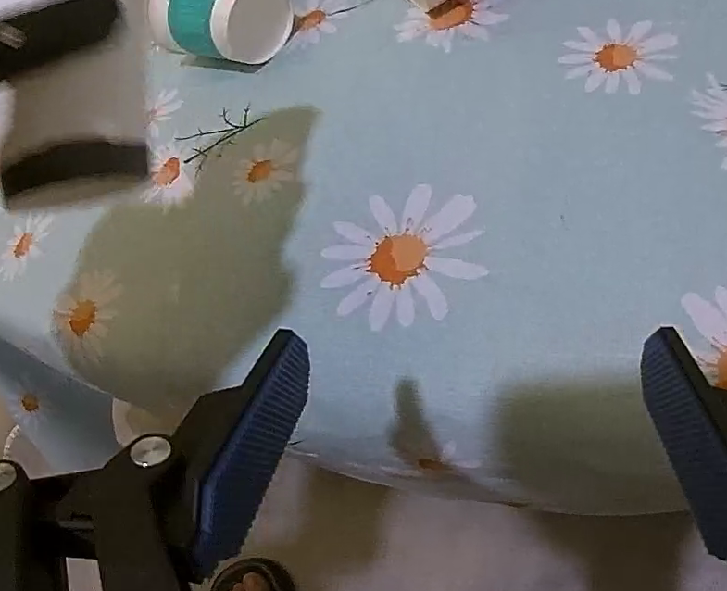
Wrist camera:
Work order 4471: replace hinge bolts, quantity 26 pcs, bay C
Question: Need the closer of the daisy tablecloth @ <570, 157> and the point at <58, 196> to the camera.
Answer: point at <58, 196>

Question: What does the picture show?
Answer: It shows an open gripper over a table with a blue daisy-print cloth and a white and teal cup lying on its side.

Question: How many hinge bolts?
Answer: The work order lists 26 pcs of hinge bolts.

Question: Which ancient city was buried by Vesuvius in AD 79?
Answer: Pompeii was buried by the eruption of Vesuvius in AD 79.

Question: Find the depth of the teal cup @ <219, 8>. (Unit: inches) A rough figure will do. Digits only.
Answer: 12

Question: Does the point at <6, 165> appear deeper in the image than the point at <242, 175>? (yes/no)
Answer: no

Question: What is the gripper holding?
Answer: The gripper is open and isn't holding anything.

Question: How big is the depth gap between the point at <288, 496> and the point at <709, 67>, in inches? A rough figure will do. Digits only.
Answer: 18

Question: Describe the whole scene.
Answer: A table is covered with a light blue cloth printed with white daisies that have orange centers. A white cup with a teal band lies on its side near the top, and a blurry white and black object is at the upper left. Two dark gripper fingers with blue ridged pads reach in from the bottom, with the floor visible beyond the table's edge.

